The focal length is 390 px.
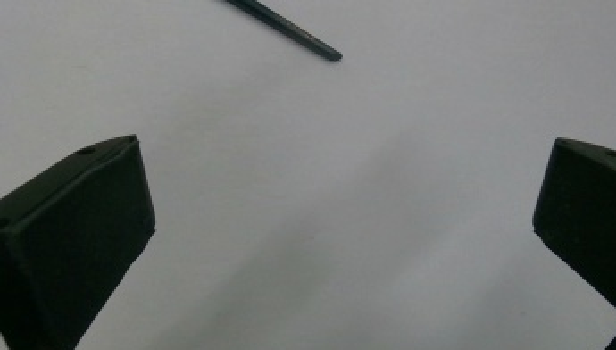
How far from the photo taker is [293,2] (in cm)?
20.2

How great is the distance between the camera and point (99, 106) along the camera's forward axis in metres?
0.174

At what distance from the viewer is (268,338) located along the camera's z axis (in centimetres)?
13.6

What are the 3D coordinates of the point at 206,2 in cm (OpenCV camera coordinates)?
(-5.2, -8.8, 20.0)

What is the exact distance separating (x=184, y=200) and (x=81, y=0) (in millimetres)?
125

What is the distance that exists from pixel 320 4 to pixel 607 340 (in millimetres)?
194

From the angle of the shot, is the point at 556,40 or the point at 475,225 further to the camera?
the point at 556,40

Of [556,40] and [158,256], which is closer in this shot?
[158,256]

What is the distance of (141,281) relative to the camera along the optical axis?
0.472 ft

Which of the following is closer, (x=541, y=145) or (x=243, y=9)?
(x=541, y=145)

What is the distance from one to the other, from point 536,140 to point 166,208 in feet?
0.536

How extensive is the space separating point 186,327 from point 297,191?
6.5cm

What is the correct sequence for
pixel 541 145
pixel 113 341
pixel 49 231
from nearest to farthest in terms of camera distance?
pixel 49 231 < pixel 113 341 < pixel 541 145

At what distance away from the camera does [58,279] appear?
63mm

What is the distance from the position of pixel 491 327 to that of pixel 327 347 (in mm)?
61

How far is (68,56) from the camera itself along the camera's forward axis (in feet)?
0.608

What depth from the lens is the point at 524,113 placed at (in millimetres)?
178

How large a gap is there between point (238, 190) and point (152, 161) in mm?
39

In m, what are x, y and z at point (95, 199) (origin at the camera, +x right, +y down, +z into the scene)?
(-0.039, 0.004, 0.072)

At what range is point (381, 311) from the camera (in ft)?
0.462

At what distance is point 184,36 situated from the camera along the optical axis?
0.627 feet

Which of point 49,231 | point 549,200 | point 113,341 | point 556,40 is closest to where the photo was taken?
point 49,231

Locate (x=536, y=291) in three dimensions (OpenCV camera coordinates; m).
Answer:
(0.088, 0.045, 0.145)
